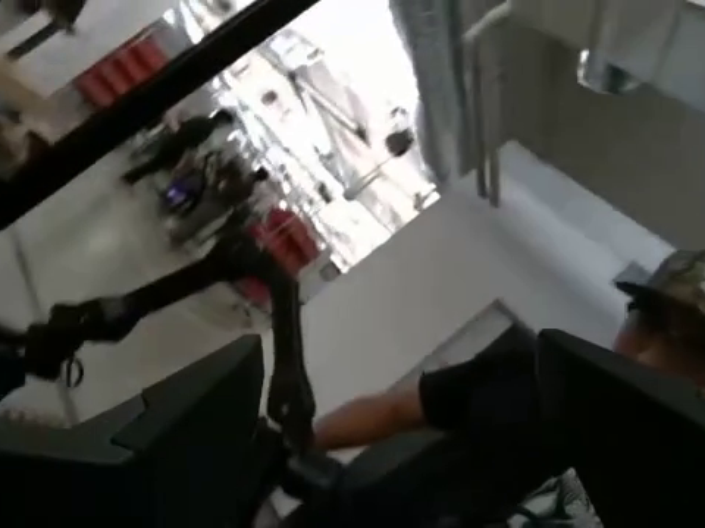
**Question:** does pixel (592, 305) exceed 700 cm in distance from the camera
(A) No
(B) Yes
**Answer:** A

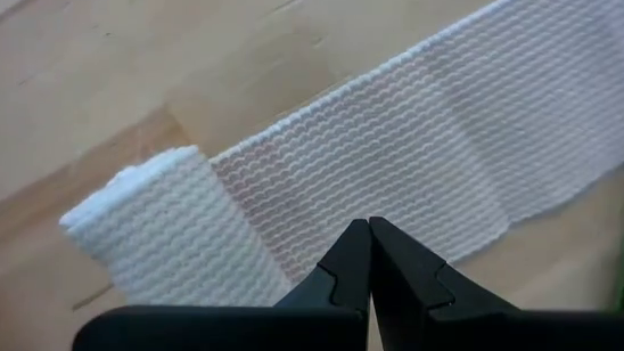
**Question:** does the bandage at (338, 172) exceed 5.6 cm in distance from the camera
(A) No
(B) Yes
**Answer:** B

